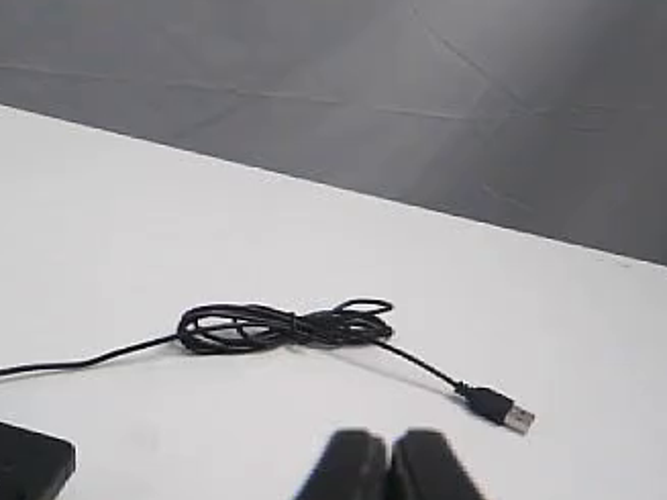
If I'm looking through this camera, how far away is the spot at column 453, row 311?
A) 116.6 centimeters
B) 57.5 centimeters
C) 81.8 centimeters
Answer: B) 57.5 centimeters
Q: distance between the spot at column 453, row 311 and the spot at column 610, row 90?
A) 94.6 centimeters
B) 30.9 centimeters
C) 165.6 centimeters
D) 54.1 centimeters
Answer: D) 54.1 centimeters
Estimate depth: the spot at column 182, row 109.
A) 111.7 centimeters
B) 188.2 centimeters
Answer: A) 111.7 centimeters
Find the distance between the spot at column 105, row 207 and the camera.
A) 98.5 centimeters
B) 60.4 centimeters
Answer: B) 60.4 centimeters
Find the distance between the spot at column 76, row 266 and the spot at column 105, row 207.
A) 1.2 centimeters
B) 7.3 centimeters
C) 4.0 centimeters
D) 2.2 centimeters
Answer: B) 7.3 centimeters
Nearer to camera: the spot at column 402, row 60, or the spot at column 474, row 356?
A) the spot at column 474, row 356
B) the spot at column 402, row 60
Answer: A) the spot at column 474, row 356
I need to know which of the spot at column 610, row 90 and the spot at column 76, row 266 is farther from the camera.
A) the spot at column 76, row 266
B) the spot at column 610, row 90
Answer: B) the spot at column 610, row 90
